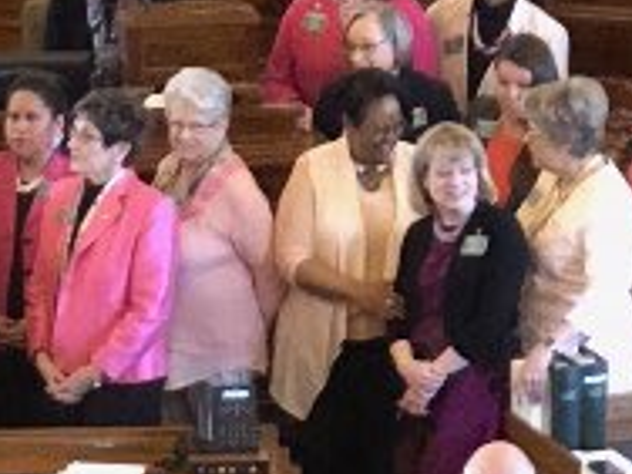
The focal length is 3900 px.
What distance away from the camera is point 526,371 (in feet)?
31.2

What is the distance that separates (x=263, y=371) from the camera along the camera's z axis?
33.1 feet

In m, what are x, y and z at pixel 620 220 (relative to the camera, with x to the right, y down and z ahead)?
(0.73, -0.04, 9.56)

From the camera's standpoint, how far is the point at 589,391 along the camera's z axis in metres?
9.30

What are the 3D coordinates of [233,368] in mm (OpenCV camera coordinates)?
(-209, 334, 9953)

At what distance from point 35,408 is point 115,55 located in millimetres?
1157

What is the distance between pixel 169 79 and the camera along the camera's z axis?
10707 millimetres

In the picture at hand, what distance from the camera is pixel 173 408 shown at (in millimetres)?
10206

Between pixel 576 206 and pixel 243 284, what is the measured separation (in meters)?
0.90

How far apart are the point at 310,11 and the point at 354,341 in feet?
5.21

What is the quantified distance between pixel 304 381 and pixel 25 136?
950mm

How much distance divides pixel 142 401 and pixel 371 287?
0.64 meters

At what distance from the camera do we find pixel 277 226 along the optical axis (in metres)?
9.97

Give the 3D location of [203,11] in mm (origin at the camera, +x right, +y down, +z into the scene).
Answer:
(-315, -634, 10987)

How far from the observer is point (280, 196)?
10.4 m

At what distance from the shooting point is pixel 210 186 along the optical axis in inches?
388

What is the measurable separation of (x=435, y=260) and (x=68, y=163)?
104 centimetres

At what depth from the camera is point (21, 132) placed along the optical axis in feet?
32.5
